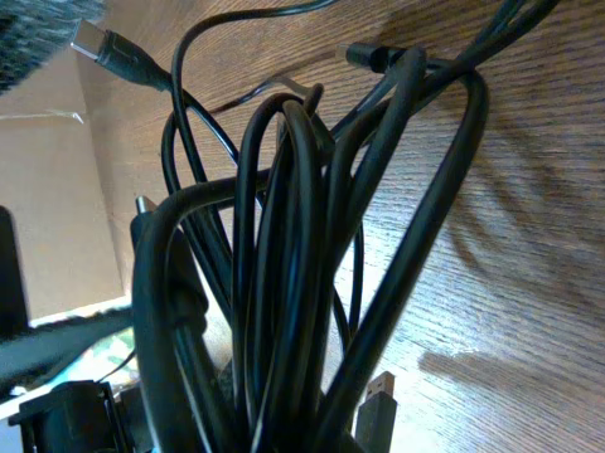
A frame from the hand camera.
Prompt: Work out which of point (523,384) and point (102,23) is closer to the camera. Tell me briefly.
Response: Point (523,384), by the look of it.

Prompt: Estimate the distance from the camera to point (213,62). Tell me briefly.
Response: 0.265 m, roughly.

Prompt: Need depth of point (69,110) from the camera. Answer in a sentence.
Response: Point (69,110) sits about 0.803 m away.

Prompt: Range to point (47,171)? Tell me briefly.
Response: 0.793 m from the camera.

